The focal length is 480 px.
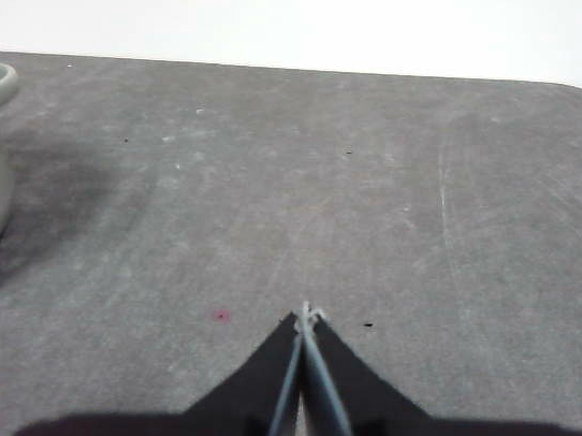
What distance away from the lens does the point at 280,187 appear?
0.430m

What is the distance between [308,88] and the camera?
66.1cm

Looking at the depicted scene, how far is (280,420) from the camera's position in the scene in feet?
0.283

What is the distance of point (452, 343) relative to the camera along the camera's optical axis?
28.3 cm

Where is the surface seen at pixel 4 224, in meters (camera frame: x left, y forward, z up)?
(0.193, 0.335, -0.005)

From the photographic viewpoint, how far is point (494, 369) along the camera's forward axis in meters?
0.267

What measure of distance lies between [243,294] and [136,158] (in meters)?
0.218

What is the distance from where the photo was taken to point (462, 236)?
376 millimetres

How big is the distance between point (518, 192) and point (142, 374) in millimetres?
356

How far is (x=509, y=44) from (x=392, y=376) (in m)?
0.607

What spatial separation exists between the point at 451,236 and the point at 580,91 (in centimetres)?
49.0

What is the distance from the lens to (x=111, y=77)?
654 millimetres

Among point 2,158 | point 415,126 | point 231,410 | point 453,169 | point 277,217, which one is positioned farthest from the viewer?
point 415,126

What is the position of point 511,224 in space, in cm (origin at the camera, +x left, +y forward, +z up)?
(-18.1, 39.2, -0.6)

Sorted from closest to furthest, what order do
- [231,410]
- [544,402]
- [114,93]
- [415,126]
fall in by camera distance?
[231,410] < [544,402] < [415,126] < [114,93]

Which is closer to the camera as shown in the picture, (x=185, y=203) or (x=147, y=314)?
(x=147, y=314)

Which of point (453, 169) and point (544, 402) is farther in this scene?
point (453, 169)

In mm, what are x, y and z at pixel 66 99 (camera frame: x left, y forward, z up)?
(262, 581, 138)

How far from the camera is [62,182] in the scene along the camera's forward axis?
0.421 m

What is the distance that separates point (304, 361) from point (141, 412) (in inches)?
6.28

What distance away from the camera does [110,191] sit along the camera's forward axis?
412 millimetres

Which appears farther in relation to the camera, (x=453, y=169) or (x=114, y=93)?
(x=114, y=93)

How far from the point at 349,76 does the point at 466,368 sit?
1.748 ft
